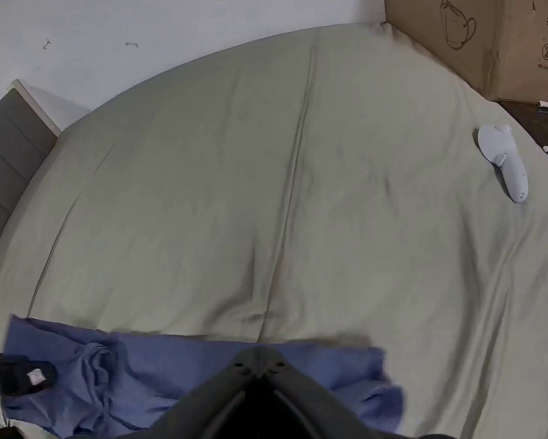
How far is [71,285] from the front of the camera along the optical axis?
33.8cm

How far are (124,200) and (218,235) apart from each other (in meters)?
0.230

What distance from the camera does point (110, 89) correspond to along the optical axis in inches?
34.66

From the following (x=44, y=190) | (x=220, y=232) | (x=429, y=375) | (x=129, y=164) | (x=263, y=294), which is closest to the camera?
(x=429, y=375)

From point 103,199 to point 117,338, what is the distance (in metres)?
0.303

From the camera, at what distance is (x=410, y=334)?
8.10 inches

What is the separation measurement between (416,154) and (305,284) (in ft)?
0.794

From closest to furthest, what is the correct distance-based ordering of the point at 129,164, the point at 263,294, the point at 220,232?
the point at 263,294 → the point at 220,232 → the point at 129,164

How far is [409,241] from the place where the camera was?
0.852 feet

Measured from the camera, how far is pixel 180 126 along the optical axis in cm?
51.7

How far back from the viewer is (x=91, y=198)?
46.5 cm

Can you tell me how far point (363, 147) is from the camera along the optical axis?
355mm

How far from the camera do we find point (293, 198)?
330mm

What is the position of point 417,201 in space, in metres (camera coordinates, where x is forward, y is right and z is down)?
(0.285, 0.173, -0.024)

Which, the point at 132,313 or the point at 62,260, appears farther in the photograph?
the point at 62,260

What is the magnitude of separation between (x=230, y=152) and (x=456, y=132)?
0.369 m

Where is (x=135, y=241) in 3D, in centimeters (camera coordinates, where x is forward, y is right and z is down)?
(35.4, -20.7, 3.0)

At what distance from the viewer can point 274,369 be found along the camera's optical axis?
0.083 meters

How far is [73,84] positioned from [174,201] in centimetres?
101.1

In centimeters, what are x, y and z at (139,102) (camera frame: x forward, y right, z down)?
(72.2, -42.8, -39.2)

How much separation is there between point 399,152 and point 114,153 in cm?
60.8

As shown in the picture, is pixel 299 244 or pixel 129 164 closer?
pixel 299 244

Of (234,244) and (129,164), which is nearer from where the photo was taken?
(234,244)
